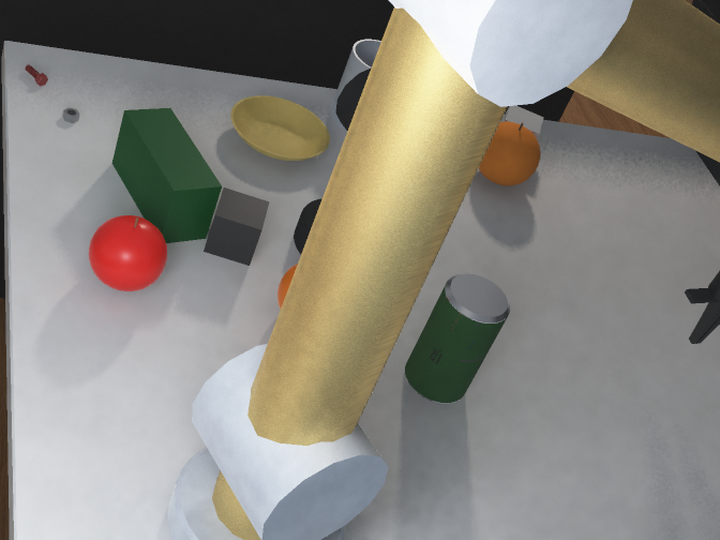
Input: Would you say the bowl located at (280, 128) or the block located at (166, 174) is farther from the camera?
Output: the bowl
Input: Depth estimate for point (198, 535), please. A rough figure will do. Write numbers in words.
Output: thirty-six inches
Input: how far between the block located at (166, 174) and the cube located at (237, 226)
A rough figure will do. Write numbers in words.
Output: three inches
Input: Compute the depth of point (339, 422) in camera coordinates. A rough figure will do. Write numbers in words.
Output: thirty-three inches
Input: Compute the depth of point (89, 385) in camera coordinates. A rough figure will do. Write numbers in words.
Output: forty-one inches
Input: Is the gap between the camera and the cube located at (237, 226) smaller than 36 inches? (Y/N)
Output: N
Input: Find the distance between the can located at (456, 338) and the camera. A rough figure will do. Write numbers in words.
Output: forty-four inches
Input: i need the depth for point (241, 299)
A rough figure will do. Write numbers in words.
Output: forty-seven inches
